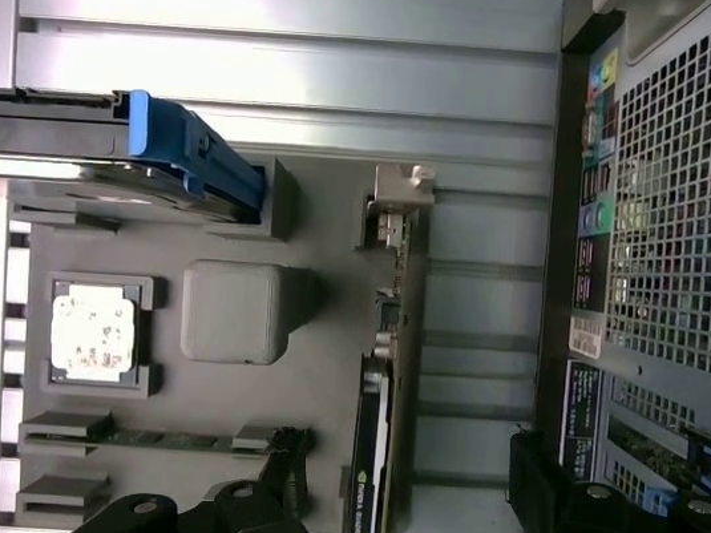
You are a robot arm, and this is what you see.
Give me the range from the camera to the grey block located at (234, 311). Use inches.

The grey block located at (234, 311) sits about 5.8 inches away.

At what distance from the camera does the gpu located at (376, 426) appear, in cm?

Estimated at 21.0 centimeters.

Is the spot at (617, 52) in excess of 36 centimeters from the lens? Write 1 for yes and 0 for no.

0

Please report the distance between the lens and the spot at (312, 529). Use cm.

28.7 centimeters.

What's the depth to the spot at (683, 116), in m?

Approximately 0.180 meters.

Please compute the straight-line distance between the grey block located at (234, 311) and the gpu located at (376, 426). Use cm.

9.2 centimeters

